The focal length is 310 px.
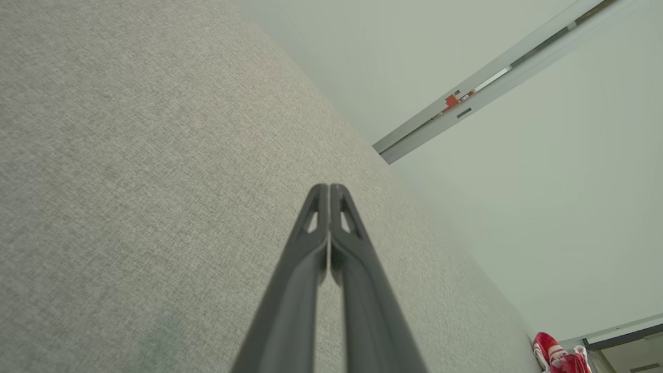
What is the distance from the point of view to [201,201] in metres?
0.19

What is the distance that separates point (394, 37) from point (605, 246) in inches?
32.80

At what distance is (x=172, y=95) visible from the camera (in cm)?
21.5

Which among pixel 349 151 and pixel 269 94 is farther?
pixel 349 151

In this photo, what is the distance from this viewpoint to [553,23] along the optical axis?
58.7 cm

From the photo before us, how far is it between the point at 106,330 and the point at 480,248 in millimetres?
994

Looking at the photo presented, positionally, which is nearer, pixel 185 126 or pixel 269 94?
pixel 185 126

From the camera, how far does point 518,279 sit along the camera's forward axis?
99.2cm

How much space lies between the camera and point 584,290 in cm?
96.8

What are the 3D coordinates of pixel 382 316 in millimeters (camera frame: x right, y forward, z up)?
(10, 63, -26)

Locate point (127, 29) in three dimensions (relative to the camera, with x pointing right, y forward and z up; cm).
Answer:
(-15.5, 21.6, 12.0)

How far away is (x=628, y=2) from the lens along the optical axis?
0.55 m

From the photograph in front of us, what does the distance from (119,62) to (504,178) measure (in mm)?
851

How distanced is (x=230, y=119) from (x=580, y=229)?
3.258 ft

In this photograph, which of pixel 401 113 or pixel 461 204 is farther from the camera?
pixel 461 204

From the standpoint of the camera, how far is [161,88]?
211 mm

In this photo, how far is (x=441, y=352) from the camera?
0.31 m

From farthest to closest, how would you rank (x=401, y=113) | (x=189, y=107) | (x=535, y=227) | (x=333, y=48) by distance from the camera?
1. (x=535, y=227)
2. (x=401, y=113)
3. (x=333, y=48)
4. (x=189, y=107)

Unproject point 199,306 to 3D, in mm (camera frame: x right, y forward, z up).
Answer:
(-72, 163, -65)

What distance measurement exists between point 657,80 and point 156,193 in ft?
3.03

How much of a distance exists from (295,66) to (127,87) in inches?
10.03

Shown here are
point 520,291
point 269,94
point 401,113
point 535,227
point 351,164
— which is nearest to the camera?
point 269,94

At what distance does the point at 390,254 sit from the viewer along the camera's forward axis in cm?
32.5
